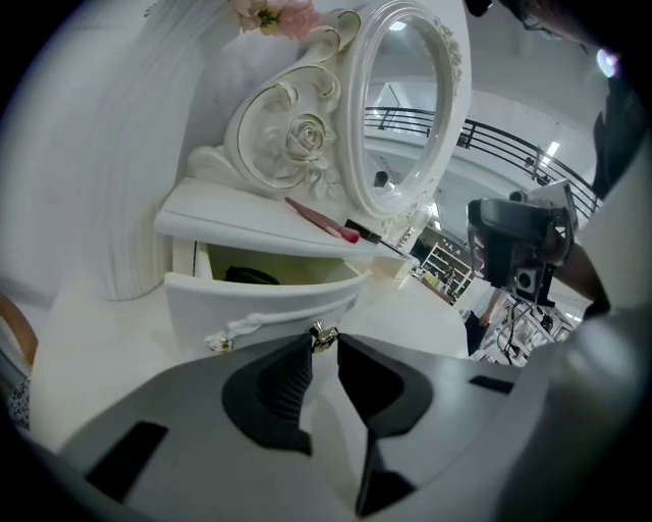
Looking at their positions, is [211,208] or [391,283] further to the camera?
[391,283]

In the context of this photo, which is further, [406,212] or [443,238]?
[443,238]

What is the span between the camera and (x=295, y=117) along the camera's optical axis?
0.151 metres

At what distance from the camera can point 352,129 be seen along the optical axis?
200mm

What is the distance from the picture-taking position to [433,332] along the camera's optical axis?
297 millimetres

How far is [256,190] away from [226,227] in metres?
0.138

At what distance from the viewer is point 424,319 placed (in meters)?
0.338

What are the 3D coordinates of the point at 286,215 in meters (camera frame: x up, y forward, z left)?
(0.048, 0.158, 0.040)

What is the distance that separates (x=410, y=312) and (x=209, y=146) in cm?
47.2

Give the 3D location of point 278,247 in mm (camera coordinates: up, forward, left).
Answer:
(8, 96, 29)

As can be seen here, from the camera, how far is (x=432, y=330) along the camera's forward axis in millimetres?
303

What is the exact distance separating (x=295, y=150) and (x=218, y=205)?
0.436 ft

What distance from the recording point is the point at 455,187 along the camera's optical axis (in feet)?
8.169

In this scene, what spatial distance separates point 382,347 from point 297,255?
8.1 centimetres

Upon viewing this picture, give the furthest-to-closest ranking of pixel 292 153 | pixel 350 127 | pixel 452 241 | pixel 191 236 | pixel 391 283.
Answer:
pixel 452 241
pixel 391 283
pixel 350 127
pixel 292 153
pixel 191 236

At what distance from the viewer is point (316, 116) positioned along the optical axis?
0.526 feet

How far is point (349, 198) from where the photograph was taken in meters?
0.305
